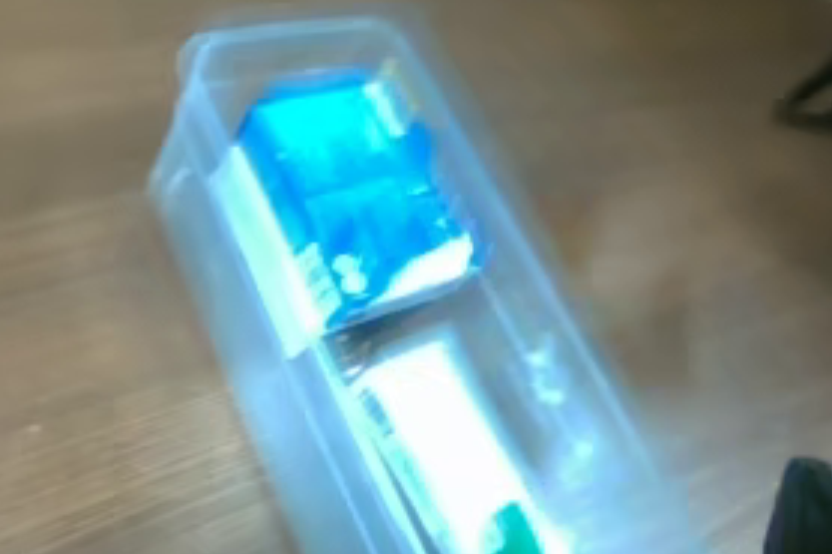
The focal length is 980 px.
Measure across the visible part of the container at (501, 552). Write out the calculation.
Real size ≈ 17.3 cm
Edges: (257, 448), (560, 297)
Apparent size = √((560 - 257)² + (448 - 297)²) = 339 px
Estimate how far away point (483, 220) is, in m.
0.479
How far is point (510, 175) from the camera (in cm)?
61.6
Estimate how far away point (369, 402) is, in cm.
46.0
